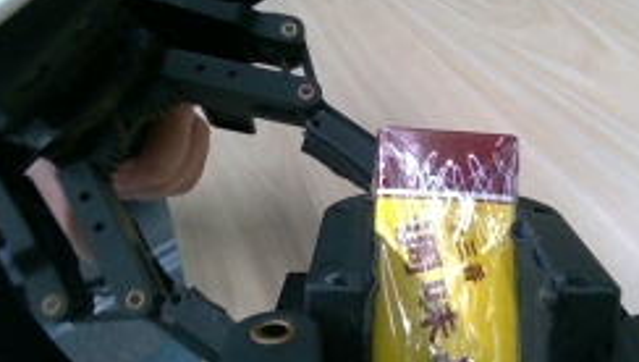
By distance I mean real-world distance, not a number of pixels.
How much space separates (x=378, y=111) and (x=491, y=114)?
0.07m

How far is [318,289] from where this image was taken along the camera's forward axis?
0.07 m

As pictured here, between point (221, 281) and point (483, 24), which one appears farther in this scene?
point (483, 24)

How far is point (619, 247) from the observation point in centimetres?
21.8

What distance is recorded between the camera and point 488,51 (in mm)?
332

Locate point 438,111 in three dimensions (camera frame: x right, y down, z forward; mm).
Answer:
(67, -39, 316)

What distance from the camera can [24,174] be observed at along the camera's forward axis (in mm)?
182

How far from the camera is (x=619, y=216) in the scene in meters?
0.23

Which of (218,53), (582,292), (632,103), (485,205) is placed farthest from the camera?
(632,103)

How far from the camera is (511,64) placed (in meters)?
0.32

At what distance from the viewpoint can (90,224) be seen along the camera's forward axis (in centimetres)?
17.0

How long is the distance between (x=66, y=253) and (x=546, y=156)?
8.09 inches

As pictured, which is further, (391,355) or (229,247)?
(229,247)

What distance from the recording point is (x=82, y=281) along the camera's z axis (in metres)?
0.17

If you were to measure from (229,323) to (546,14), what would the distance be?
0.27m

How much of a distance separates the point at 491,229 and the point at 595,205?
17.3cm

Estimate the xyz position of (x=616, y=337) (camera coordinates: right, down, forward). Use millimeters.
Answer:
(36, 19, 66)

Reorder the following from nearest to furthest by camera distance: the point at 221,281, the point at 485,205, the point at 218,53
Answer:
the point at 485,205 < the point at 218,53 < the point at 221,281

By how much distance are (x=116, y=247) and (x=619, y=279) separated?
0.18 m

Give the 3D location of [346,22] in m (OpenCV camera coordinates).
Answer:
(0.021, -0.117, 0.423)

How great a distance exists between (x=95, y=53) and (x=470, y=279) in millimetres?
141

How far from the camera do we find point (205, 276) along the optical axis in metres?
0.31

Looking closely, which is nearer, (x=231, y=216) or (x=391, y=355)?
(x=391, y=355)
